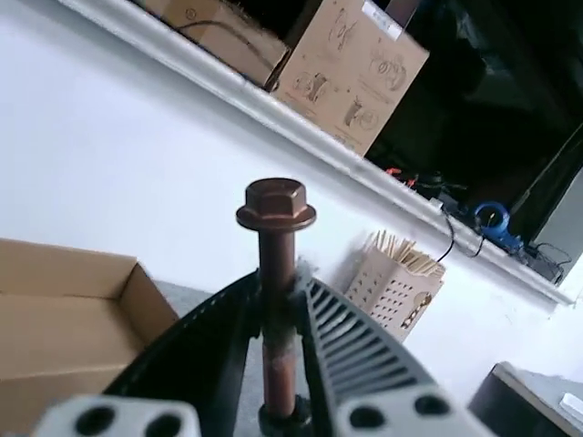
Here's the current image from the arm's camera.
Please tell me the depth of pixel (577, 374) as seen from the camera. Report lengths in inches.

62.7

Where along the depth axis is the copper bolt near (276, 242), counting from the camera (inches)?

4.5

I want to know how far pixel (86, 208) is from the camera. Report lengths in inches.

17.2

